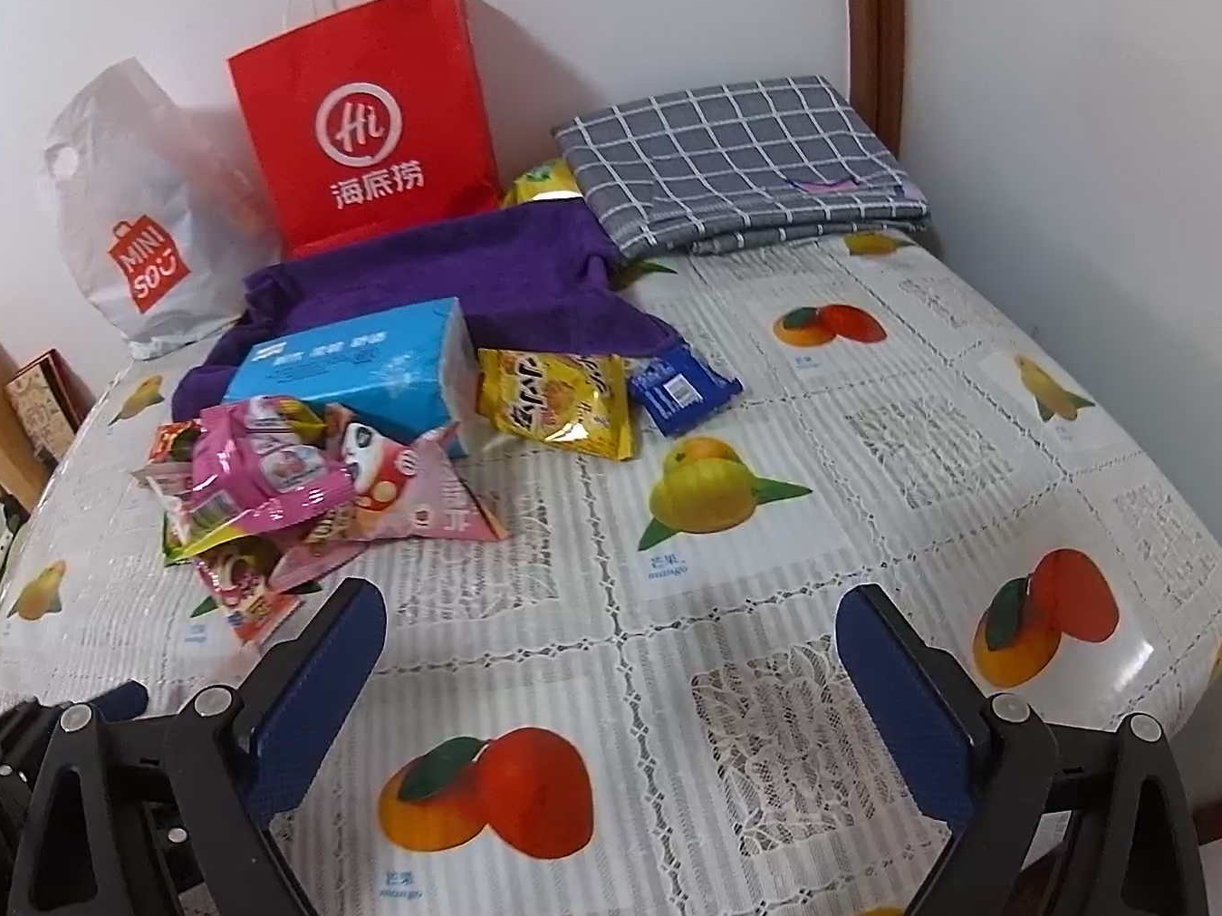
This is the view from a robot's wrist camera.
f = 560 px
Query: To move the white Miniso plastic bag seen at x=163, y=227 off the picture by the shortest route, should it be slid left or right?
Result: left
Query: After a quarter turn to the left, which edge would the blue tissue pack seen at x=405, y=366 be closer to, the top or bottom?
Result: bottom
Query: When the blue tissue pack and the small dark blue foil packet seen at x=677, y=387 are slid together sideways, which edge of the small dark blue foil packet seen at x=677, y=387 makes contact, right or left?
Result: left
